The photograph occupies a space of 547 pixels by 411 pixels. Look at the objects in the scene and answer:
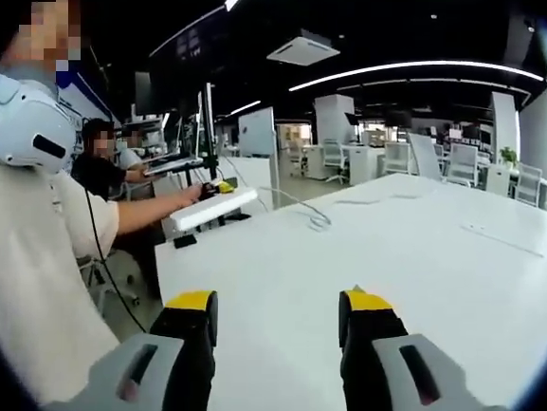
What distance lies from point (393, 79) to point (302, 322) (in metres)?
5.764

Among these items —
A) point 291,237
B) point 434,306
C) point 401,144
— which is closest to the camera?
point 434,306

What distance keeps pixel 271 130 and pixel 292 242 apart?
2125 millimetres

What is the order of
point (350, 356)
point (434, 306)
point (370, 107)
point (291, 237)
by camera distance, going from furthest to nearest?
point (370, 107) > point (291, 237) > point (434, 306) > point (350, 356)

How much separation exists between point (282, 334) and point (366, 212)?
1.334ft

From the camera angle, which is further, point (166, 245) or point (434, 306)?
point (166, 245)

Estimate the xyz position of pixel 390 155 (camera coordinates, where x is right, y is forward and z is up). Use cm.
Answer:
(202.8, 298.2, 87.2)

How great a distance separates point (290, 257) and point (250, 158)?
1.811m

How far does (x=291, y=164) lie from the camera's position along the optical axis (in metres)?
5.322

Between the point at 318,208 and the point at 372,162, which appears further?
the point at 372,162

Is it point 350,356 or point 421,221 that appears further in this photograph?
point 421,221

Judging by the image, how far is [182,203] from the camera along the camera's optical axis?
0.546m

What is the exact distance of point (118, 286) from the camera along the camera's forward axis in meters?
1.284

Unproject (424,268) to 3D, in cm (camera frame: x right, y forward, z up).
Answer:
(23.9, 24.0, -10.1)

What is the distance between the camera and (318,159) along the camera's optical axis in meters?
4.230

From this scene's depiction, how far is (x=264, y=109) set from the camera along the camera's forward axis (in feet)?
7.455

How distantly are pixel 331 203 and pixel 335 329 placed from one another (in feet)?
1.429

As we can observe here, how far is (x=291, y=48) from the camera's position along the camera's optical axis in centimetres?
244.4

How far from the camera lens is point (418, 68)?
9.528ft

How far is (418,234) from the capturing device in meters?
0.338

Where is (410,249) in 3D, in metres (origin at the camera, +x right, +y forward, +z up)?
(0.251, 0.297, -0.081)

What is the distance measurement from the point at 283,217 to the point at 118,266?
6.966 ft

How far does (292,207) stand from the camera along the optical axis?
56.6cm
